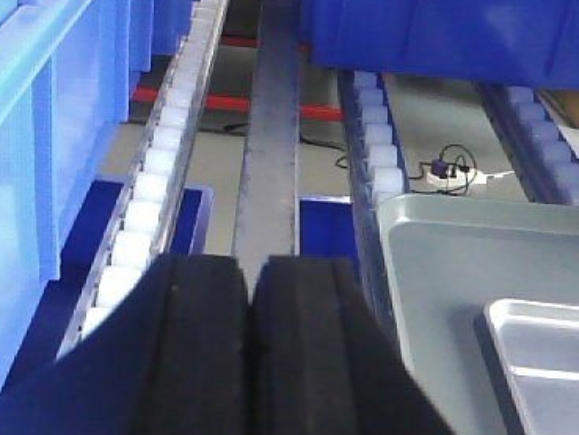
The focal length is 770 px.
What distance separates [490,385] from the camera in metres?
0.375

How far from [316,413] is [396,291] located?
359 mm

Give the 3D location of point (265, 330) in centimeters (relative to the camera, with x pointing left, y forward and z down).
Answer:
(0.3, 9.7, 1.4)

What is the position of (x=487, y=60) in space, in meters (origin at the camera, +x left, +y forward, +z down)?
(-0.177, 0.699, -0.141)

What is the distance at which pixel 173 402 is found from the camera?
8.0 cm

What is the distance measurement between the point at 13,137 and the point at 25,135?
0.020 m

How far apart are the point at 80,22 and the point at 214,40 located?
15.19 inches

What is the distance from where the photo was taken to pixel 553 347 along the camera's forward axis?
1.360 feet

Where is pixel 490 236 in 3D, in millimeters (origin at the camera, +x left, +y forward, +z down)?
(-126, 502, 11)

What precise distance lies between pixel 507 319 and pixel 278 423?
36.6 centimetres

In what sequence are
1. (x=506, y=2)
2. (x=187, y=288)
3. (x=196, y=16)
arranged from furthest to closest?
(x=196, y=16), (x=506, y=2), (x=187, y=288)

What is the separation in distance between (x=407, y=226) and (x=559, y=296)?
0.316ft

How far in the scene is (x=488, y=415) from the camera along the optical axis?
0.358 metres

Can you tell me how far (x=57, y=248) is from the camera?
42.7cm

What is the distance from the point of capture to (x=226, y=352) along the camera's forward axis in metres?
0.091

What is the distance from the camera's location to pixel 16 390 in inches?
3.11

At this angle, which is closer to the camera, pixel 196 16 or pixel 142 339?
pixel 142 339

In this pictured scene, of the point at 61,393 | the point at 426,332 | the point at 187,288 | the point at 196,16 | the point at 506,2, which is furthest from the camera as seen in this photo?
the point at 196,16

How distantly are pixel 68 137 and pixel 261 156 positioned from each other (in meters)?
0.174

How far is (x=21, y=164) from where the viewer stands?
345 mm

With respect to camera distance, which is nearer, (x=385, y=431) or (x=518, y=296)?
(x=385, y=431)

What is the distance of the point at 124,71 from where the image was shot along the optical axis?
22.93 inches

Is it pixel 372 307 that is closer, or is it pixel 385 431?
pixel 385 431
